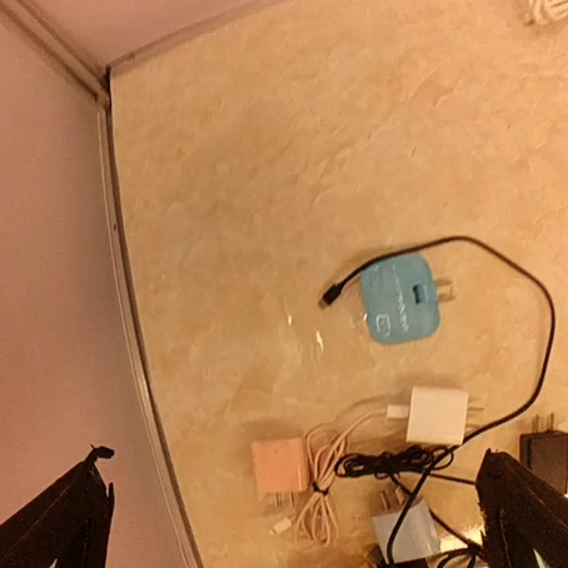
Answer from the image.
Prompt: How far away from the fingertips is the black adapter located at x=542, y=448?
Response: ~26.6 centimetres

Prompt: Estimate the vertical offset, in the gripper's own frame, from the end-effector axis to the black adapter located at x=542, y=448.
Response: 14.8 centimetres down

